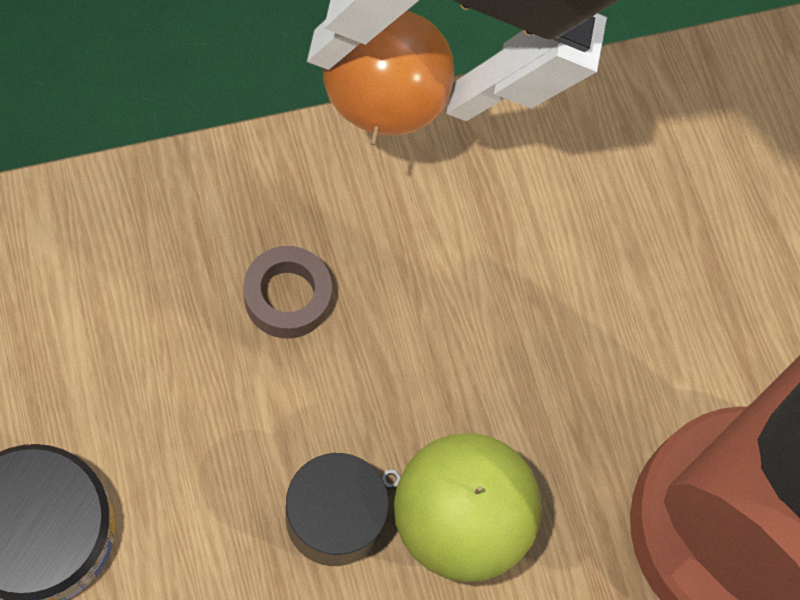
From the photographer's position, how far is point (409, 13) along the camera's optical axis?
28.72 inches

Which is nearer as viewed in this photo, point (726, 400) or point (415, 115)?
point (415, 115)

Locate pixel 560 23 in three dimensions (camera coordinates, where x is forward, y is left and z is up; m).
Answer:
(0.609, -0.073, 0.125)

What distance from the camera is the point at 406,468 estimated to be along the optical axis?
73.3 cm

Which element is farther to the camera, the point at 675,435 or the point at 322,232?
the point at 322,232

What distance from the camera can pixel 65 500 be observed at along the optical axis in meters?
0.72

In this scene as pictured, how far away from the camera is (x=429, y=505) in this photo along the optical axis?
70.5cm

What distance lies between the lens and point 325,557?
2.403ft

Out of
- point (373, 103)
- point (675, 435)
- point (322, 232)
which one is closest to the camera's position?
point (373, 103)

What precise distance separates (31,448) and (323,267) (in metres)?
0.20

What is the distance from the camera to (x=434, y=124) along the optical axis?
0.86 meters

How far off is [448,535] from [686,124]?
0.34 meters

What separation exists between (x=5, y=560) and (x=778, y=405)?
0.41m

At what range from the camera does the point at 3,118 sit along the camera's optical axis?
58.86 inches

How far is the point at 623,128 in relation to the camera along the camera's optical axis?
2.853ft

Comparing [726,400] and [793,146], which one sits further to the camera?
[793,146]

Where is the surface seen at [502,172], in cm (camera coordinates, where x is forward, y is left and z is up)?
(85.1, -6.5, 8.1)

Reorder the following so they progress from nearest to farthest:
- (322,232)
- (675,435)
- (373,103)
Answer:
(373,103) < (675,435) < (322,232)

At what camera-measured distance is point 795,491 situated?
60.4 centimetres

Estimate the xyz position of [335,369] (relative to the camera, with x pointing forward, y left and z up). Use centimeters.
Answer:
(79.7, 3.8, -4.1)

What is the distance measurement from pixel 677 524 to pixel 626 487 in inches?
3.63

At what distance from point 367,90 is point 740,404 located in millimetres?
298

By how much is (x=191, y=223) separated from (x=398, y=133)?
0.15 m
